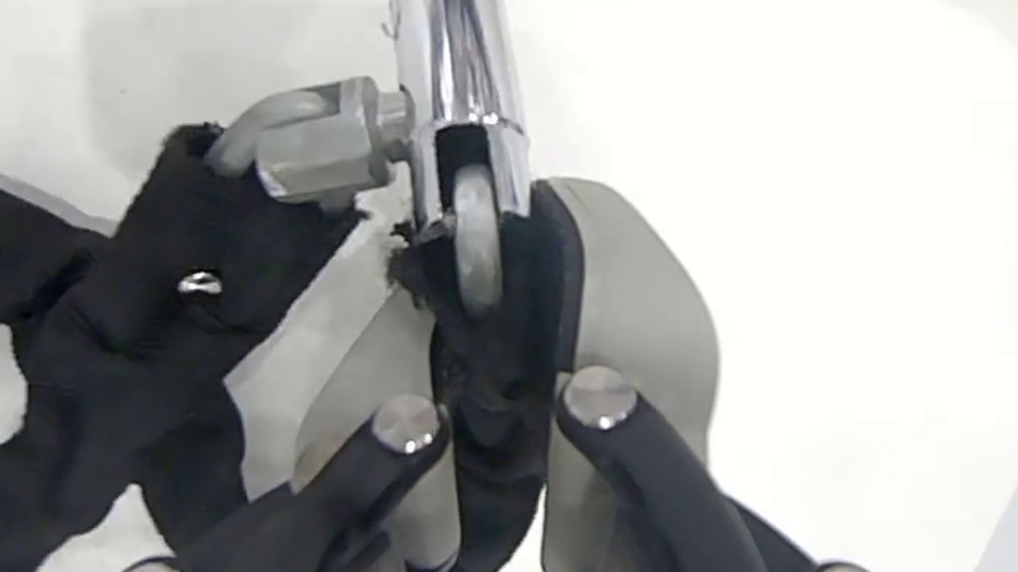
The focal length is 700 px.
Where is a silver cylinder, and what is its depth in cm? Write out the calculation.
Pixel: (443, 3)
Edges: (408, 93), (514, 80)
Size in the image = sqrt((514 - 408)^2 + (93 - 80)^2) = 107 px
True size ≈ 1.6 cm
Distance = focal length * true size / size in the image = 700 * 1.6 / 107 = 10.5 cm
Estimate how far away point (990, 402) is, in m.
0.239
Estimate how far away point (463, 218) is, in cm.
9.4
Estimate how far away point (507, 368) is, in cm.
10.0
